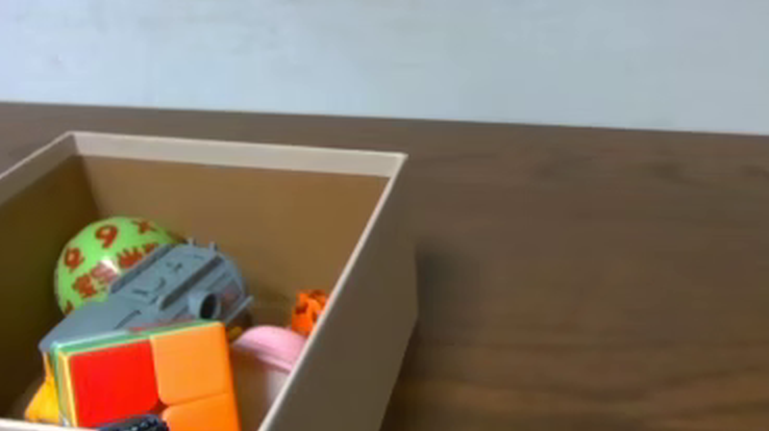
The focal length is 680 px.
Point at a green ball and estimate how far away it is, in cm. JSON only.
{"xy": [109, 246], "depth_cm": 32.9}
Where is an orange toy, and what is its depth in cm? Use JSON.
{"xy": [151, 371], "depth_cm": 22.1}
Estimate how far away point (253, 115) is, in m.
0.630
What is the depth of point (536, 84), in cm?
59.5
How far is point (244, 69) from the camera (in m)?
0.614
